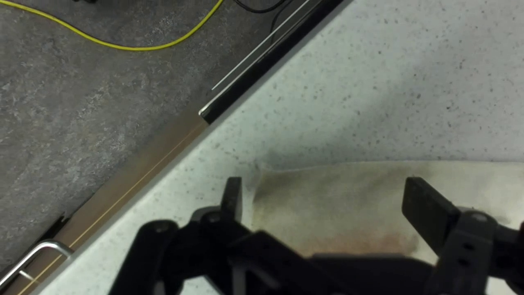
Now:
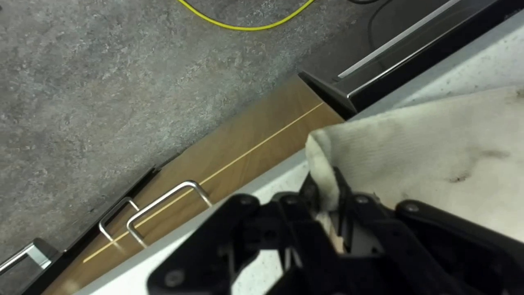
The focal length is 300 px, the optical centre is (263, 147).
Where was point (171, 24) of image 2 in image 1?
[59, 52]
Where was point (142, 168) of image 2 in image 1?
[52, 218]
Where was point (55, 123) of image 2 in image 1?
out of view
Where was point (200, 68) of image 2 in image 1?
[103, 96]
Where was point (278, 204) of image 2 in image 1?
on the gripper
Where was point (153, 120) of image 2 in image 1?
[57, 161]
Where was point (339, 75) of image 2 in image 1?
[213, 87]
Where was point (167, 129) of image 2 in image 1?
[75, 168]
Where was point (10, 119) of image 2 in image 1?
out of view
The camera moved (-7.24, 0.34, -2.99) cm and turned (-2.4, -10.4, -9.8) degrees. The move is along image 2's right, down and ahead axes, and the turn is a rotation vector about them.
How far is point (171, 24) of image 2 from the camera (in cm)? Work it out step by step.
In image 1: (59, 52)
Lens distortion: small
Without the rotation = (59, 52) rotated by (2.4, 10.4, 9.8) degrees = (146, 21)
Shift in x = 146 − 171 = -25 px
Pixels from centre = 146 − 263 = -117 px
Depth = (focal length × move right − pixels from centre × move ahead) ÷ shift = (300 × (-7.24) − (-117) × (-2.99)) ÷ (-25) = (-2172 − 349.83) ÷ (-25) = -2521.83 ÷ (-25) = 100.9 cm
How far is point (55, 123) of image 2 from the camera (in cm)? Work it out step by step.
In image 1: out of view, so can't triangulate
Depth by eye ≈ 113.1 cm
